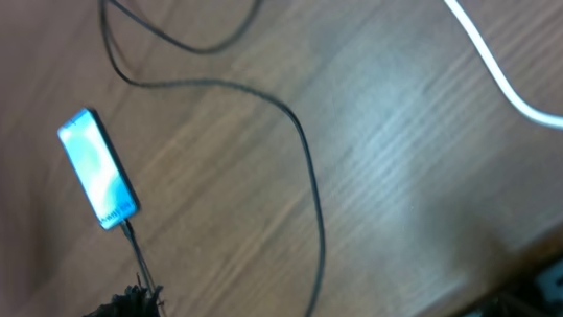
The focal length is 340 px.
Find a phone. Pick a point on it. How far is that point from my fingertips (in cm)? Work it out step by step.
Where the fingertips would meet: at (327, 311), depth ≈ 9.5 cm
Phone: at (84, 136), depth ≈ 46.5 cm
Forward = object depth - fingertip depth = 46.5 - 9.5 = 37.0 cm
Right of the fingertips ≈ -33.8 cm
Down from the fingertips ≈ -10.4 cm
Total distance = √(forward² + right² + down²) = √(37.0² + (-33.8)² + (-10.4)²) = 51.2 cm
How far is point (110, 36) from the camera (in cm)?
44.3
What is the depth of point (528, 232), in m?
0.321
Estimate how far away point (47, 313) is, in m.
0.542
